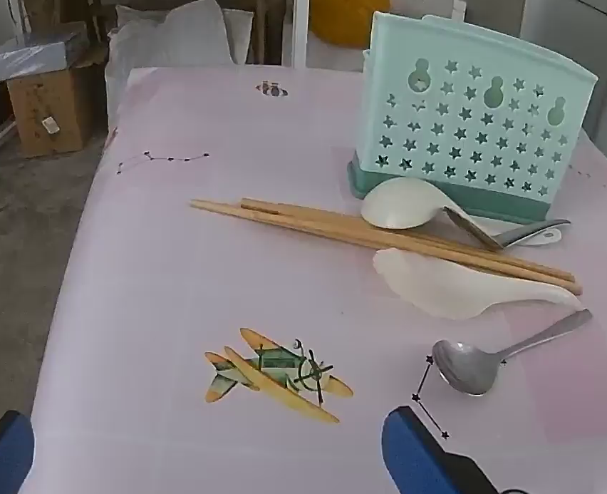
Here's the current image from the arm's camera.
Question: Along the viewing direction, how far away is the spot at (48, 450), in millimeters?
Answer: About 155 millimeters.

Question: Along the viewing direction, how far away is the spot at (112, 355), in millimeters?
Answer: About 201 millimeters.

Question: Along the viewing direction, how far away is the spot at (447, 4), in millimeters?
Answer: About 1972 millimeters.

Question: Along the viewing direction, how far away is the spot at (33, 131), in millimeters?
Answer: About 1226 millimeters.

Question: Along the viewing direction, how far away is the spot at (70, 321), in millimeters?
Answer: About 216 millimeters.

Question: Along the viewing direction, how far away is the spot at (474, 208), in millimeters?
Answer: About 348 millimeters.

